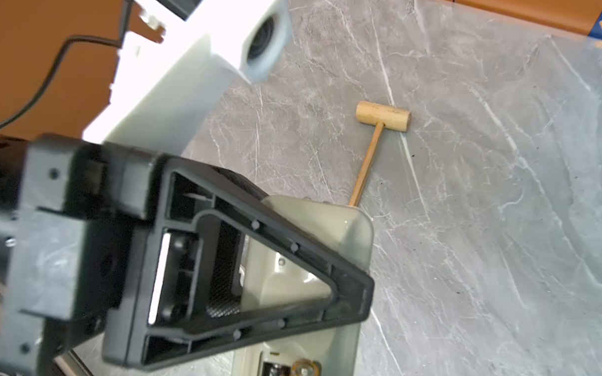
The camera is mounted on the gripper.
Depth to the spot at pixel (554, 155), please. 15.6 in
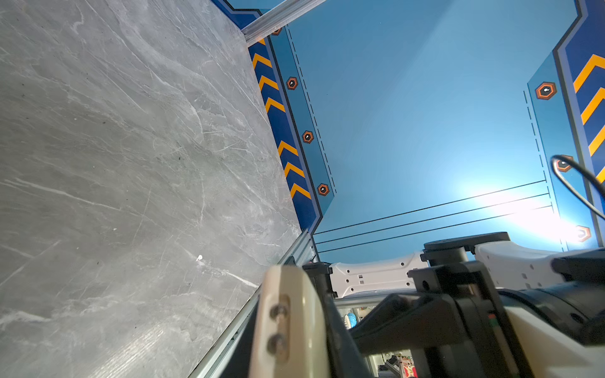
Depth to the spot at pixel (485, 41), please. 24.2 in
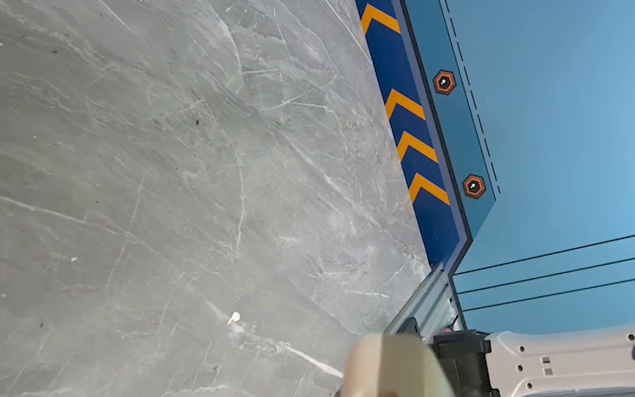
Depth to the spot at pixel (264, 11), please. 20.0 in
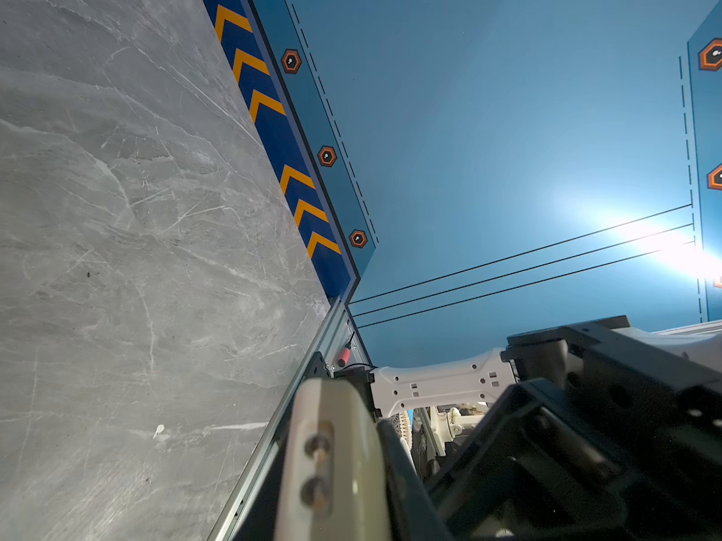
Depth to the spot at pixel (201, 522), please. 12.3 in
